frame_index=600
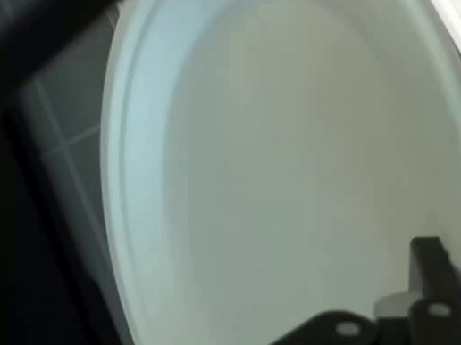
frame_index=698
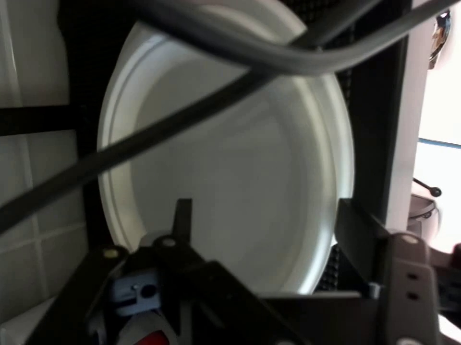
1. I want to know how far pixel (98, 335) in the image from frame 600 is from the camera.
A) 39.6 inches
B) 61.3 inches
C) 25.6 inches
C
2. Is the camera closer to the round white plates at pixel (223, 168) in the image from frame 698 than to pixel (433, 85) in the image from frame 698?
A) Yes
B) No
A
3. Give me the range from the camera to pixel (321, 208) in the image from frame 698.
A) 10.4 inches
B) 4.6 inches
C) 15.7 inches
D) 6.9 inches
D
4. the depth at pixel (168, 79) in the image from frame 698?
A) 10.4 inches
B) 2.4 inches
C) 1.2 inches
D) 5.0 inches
A
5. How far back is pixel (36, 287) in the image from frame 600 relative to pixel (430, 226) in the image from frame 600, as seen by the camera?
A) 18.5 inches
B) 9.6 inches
A
